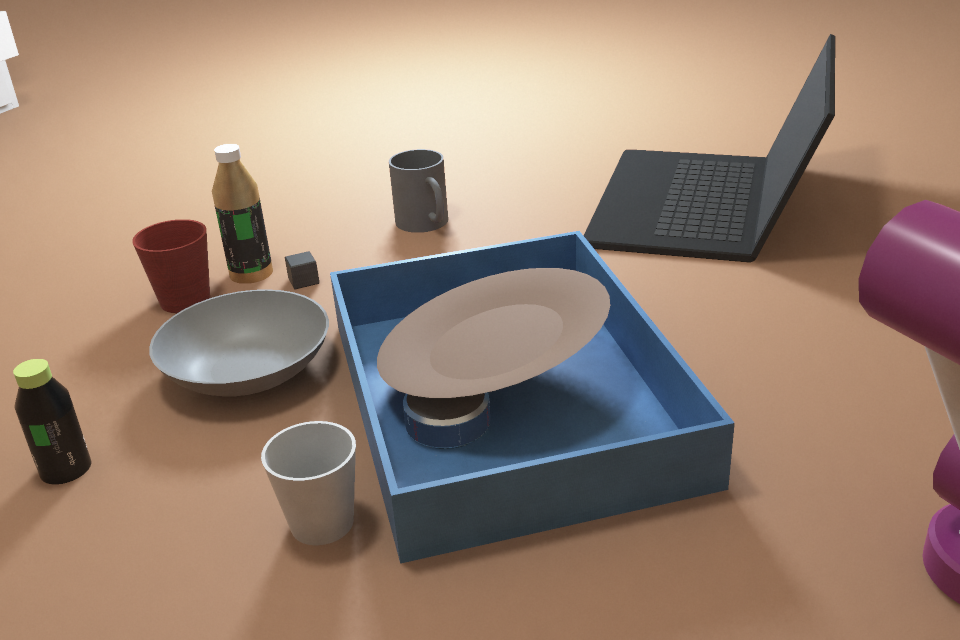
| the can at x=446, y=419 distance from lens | 941 mm |
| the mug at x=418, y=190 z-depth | 1346 mm |
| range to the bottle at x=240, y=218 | 1231 mm |
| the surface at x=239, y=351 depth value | 1130 mm |
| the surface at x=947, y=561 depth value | 759 mm |
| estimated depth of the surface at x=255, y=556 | 852 mm |
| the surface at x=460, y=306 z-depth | 1102 mm |
